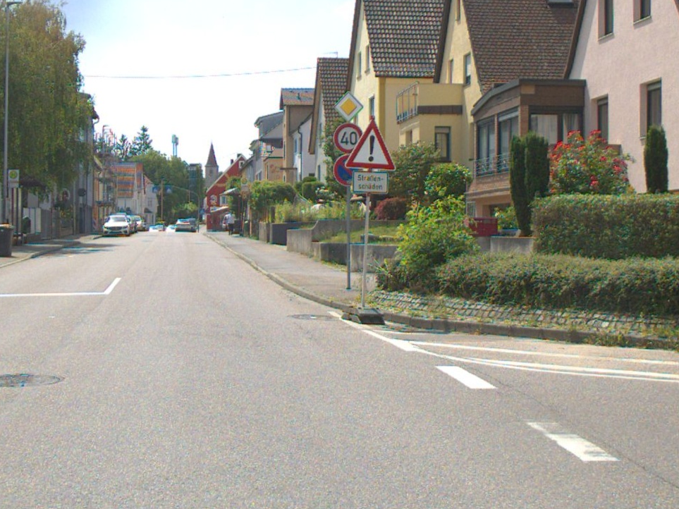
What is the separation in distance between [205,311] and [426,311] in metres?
3.49

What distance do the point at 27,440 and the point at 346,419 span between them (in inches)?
93.4

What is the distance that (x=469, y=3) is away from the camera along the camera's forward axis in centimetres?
4477

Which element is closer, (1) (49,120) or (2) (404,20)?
(1) (49,120)

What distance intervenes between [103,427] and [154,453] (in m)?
0.93

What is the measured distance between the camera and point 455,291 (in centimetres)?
1769

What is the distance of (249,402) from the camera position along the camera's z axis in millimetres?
9167

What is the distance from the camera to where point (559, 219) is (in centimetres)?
2209

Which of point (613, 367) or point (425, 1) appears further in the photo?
point (425, 1)

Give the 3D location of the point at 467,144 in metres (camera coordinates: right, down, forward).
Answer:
(5.00, -4.13, 45.18)

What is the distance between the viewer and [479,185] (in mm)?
36589

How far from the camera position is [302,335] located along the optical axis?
14.6 metres

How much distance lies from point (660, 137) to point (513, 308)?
519 inches

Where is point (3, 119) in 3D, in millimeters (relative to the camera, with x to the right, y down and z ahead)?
(-14321, -5470, 47604)

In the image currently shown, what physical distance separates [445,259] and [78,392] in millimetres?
9924

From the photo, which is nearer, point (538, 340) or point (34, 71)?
point (538, 340)

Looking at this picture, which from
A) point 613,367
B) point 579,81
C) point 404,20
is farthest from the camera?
point 404,20

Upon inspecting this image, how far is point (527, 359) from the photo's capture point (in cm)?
1234

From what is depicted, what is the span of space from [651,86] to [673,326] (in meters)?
16.1

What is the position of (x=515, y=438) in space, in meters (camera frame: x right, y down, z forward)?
(1.19, 1.19, 7.89)

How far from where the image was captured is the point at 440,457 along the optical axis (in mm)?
7286

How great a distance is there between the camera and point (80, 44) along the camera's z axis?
2354 inches

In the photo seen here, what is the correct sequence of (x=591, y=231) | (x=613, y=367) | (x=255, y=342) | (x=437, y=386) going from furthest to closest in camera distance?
(x=591, y=231) > (x=255, y=342) > (x=613, y=367) > (x=437, y=386)
